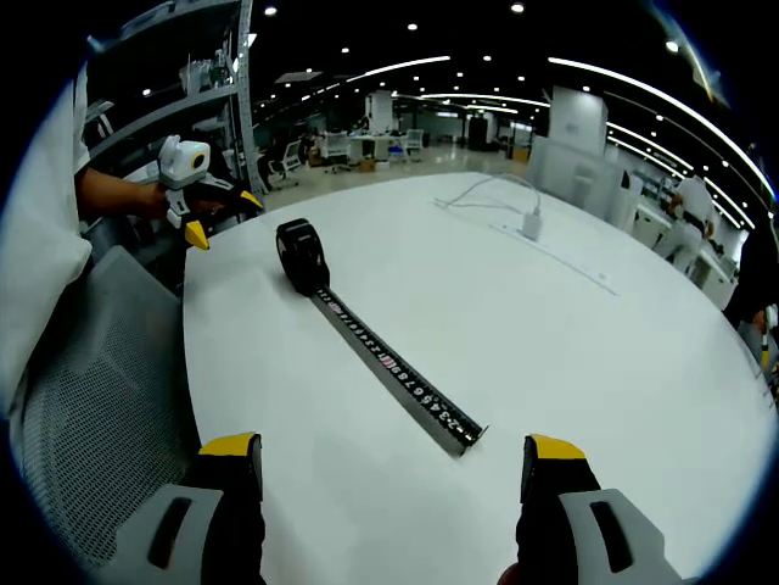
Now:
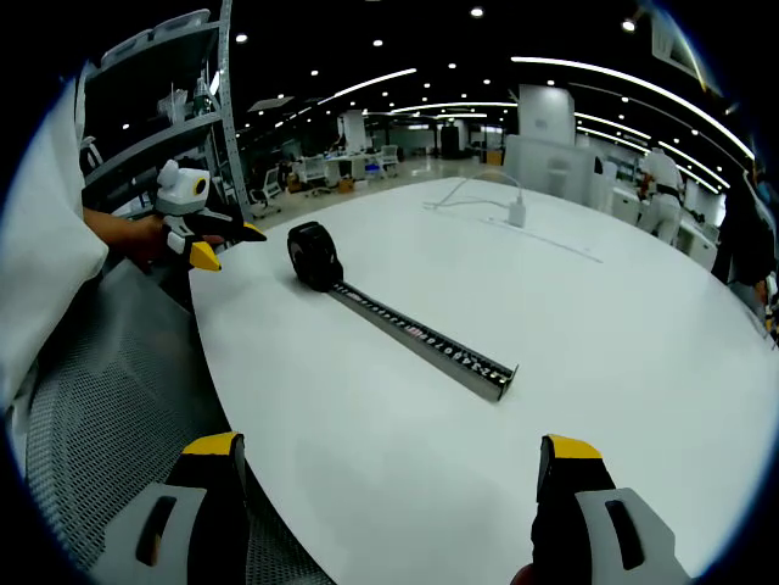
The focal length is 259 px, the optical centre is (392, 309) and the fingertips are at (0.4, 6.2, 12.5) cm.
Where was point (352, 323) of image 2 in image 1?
[328, 337]
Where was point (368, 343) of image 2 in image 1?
[341, 361]
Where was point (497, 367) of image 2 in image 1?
[466, 420]
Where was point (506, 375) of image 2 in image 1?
[474, 432]
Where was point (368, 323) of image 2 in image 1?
[343, 341]
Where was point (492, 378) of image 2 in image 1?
[458, 432]
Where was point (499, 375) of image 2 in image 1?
[466, 431]
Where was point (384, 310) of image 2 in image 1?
[362, 329]
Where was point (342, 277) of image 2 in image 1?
[328, 281]
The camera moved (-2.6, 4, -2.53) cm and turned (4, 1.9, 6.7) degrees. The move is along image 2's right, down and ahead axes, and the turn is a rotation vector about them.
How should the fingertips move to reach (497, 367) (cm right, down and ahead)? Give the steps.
Match in image 1: (466, 420)
Lens distortion: small
With the camera's turn undone = (466, 420) rotated by (-4, -1.9, -6.7) degrees = (473, 432)
Disparity in y = 432 - 367 = 65 px
Pixels from centre = 432 - 309 = 123 px
Depth = (focal length × move down - pixels from centre × move ahead) / disparity = (259 × 4 - 123 × (-2.53)) / 65 = (1036 - (-311.19)) / 65 = 1347.19 / 65 = 20.7 cm
Right of the camera ≈ 9.1 cm
Down from the camera ≈ 5.1 cm
From the fingertips = (right, down, depth) - fingertips = (9.1, 5.1, 20.7) - (0.4, 6.2, 12.5) = (8.7, -1.1, 8.2) cm
Would closing now pinch that exact spot? no
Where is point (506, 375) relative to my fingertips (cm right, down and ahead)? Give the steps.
Match in image 1: (474, 432)
Lens distortion: too large to triangulate
Estimated depth ≈ 19.0 cm
Right of the camera ≈ 9.3 cm
Down from the camera ≈ 5.4 cm
From the fingertips = (right, down, depth) - fingertips = (9.3, 5.4, 19.0) - (0.4, 6.2, 12.5) = (8.9, -0.8, 6.5) cm
Would closing now pinch that exact spot? no
